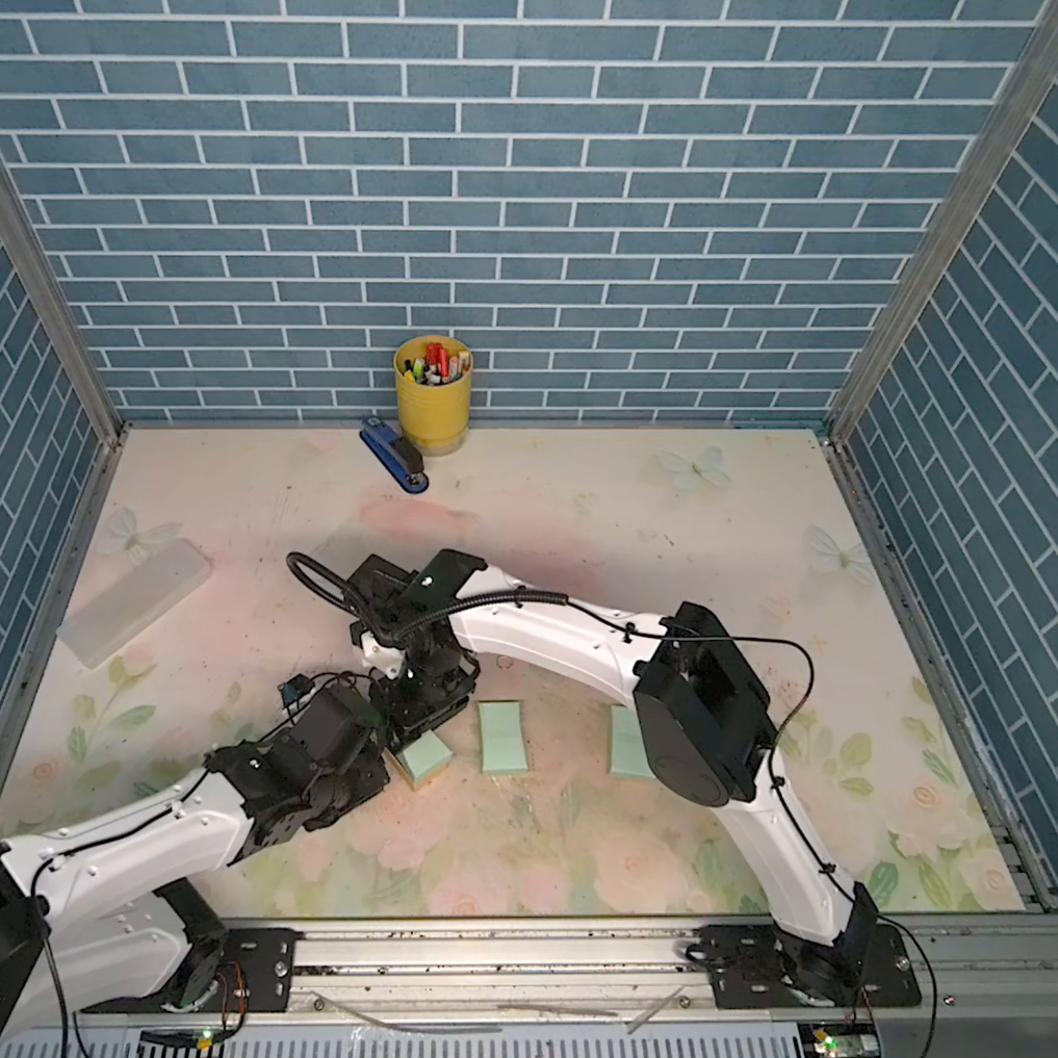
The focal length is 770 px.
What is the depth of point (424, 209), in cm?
98.3
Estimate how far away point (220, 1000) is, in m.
0.73
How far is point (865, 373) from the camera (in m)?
1.18
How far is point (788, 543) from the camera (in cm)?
110.1
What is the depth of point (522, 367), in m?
1.19
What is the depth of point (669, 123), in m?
0.90
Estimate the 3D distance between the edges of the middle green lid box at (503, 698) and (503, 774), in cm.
8.6
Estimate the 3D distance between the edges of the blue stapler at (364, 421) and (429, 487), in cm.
15.0
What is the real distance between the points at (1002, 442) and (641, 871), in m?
0.66
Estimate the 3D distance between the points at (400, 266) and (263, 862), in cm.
75.8
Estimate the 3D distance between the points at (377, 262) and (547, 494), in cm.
41.6
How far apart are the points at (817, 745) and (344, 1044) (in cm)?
60.8
